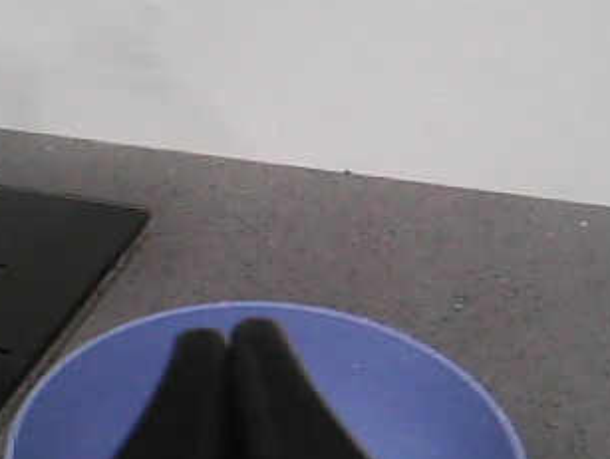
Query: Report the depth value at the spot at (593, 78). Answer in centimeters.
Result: about 60.0 centimeters
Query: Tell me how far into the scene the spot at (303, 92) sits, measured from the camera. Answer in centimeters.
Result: about 63.2 centimeters
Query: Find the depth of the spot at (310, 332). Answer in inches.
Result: about 13.9 inches
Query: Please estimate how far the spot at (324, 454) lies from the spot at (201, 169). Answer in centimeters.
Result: about 55.5 centimeters
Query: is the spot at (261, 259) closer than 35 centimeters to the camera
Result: no
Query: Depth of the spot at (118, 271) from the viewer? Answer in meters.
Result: about 0.514 meters
